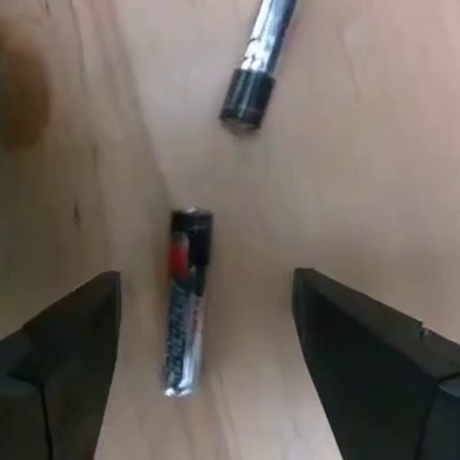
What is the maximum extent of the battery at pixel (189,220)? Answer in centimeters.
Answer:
4.4 centimetres
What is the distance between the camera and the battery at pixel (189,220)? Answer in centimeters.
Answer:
10.5 centimetres
